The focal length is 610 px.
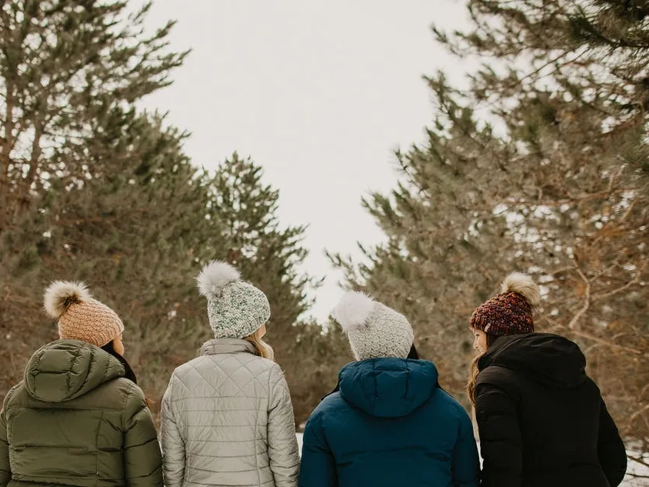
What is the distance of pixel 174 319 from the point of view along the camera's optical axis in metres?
13.5

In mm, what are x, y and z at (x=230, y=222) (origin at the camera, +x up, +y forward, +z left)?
(776, 22791, 3529)

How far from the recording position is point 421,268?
38.4 feet

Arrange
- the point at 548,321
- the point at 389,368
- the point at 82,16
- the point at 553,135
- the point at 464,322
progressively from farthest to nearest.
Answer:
the point at 464,322, the point at 82,16, the point at 548,321, the point at 553,135, the point at 389,368

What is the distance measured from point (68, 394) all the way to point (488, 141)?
19.7 ft

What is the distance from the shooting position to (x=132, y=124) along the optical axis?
10068mm

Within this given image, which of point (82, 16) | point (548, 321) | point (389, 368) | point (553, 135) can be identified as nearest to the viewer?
point (389, 368)

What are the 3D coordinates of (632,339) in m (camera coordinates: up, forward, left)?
(-1.25, 8.16, -4.01)

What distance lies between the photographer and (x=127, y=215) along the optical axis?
9832mm

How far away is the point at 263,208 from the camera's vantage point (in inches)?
915

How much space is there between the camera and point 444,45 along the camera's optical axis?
6884 millimetres

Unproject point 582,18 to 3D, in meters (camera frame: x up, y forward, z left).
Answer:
(1.43, 3.96, -1.64)

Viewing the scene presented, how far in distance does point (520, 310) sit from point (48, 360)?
2.03 m

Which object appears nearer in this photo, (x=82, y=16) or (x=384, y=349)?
(x=384, y=349)

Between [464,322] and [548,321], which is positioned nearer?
[548,321]

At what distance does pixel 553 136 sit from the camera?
220 inches

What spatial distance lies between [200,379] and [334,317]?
624 millimetres

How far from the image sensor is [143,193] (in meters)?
10.3

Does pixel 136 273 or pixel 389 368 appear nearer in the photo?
pixel 389 368

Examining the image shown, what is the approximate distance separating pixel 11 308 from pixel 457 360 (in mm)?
7814

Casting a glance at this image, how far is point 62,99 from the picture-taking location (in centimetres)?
867

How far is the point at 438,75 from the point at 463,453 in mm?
5750

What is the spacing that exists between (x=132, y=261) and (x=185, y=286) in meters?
2.28
